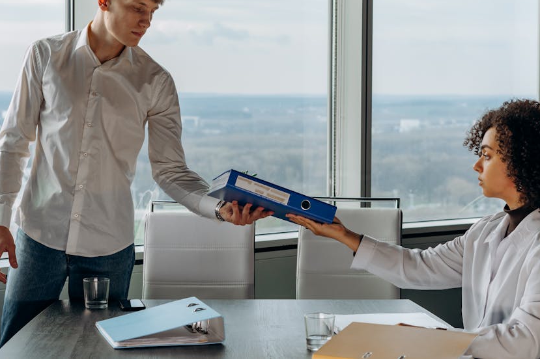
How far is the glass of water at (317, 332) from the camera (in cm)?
153.8
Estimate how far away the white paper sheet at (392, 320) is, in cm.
182.0
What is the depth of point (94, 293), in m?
1.861
